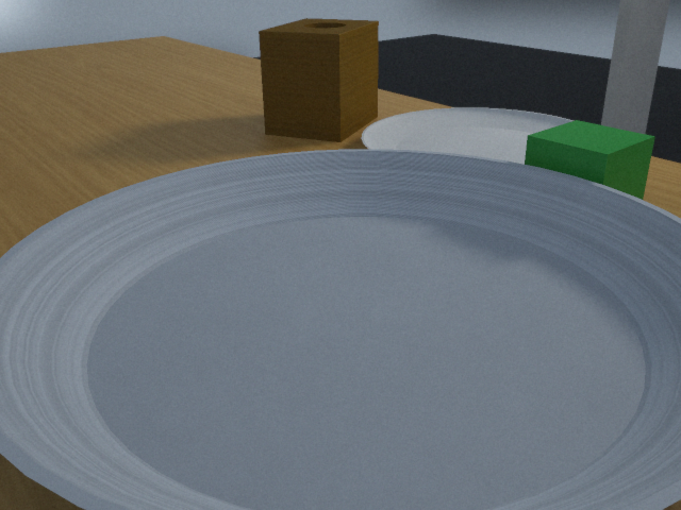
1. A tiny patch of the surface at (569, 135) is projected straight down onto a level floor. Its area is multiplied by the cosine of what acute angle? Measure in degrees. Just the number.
0
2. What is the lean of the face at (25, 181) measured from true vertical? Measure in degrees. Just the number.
90
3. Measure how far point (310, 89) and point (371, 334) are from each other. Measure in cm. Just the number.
29.0
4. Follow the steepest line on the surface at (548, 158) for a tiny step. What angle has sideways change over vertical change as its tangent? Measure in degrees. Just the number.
0
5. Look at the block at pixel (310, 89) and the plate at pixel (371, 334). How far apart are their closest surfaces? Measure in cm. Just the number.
12.6
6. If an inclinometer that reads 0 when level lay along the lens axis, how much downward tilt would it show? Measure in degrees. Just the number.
26
